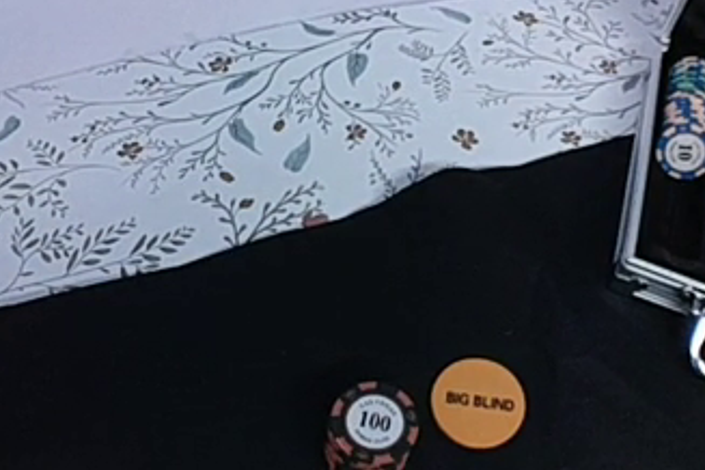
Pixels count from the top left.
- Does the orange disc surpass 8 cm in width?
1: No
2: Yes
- 1
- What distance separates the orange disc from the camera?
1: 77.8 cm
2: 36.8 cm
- 2
